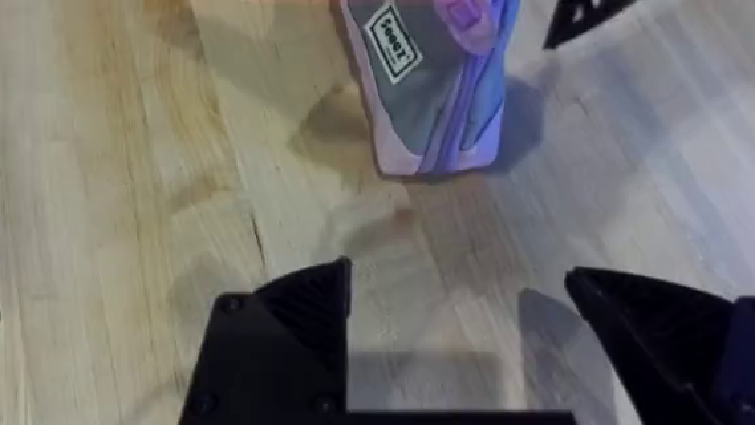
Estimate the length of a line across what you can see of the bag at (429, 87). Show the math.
Real size ≈ 7.6 cm
Opposite edges: (362, 87), (504, 87)
Apparent size = 504 - 362 = 142 px
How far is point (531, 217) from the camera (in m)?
0.275
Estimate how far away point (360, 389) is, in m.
0.250
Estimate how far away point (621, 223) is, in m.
0.272
